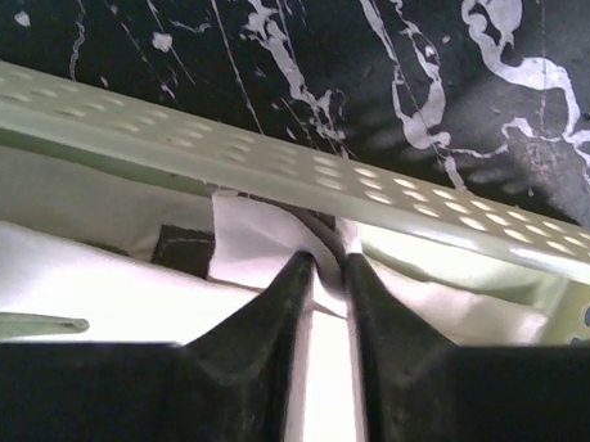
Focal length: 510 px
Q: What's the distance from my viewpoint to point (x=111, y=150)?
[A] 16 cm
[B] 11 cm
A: [B] 11 cm
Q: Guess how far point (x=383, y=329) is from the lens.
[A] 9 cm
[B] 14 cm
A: [A] 9 cm
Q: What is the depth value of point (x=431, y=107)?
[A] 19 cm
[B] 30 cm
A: [A] 19 cm
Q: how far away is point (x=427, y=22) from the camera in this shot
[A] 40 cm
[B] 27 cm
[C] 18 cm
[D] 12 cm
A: [C] 18 cm
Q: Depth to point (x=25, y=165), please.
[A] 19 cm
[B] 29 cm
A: [A] 19 cm
